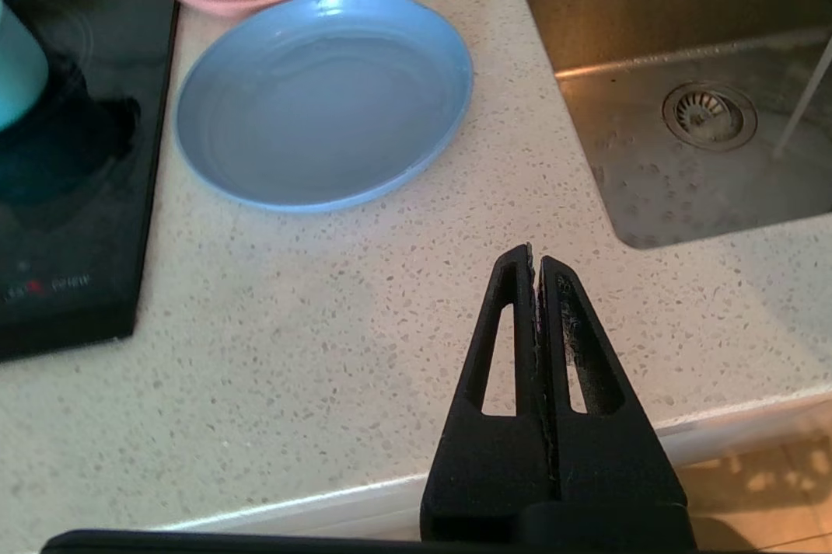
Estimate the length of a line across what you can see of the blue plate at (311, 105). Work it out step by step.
Real size ~ 20.3 cm
Opposite edges: (177, 105), (467, 105)
Apparent size = 467 - 177 = 290 px
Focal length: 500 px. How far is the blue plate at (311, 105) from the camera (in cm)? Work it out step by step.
Distance = focal length * real size / apparent size = 500 * 20.3 / 290 = 35.0 cm
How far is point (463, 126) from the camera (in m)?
0.345
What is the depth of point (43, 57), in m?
0.378
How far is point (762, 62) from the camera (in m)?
0.640
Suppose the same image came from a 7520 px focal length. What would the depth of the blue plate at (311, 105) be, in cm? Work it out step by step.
Distance = focal length * real size / apparent size = 7520 * 20.3 / 290 = 526.4 cm
